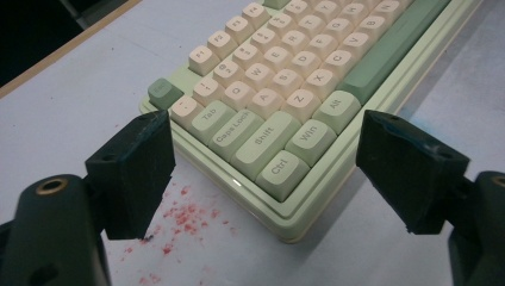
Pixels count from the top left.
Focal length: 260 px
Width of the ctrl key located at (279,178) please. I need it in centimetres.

Best guess: 1.7 centimetres.

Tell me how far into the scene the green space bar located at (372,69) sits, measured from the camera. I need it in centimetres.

It's 14.5 centimetres away.

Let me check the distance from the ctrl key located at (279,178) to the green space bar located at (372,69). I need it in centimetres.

I'd say 8.3 centimetres.

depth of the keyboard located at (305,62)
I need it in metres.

0.160 metres from the camera.

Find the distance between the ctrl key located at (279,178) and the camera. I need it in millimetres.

About 121 millimetres.

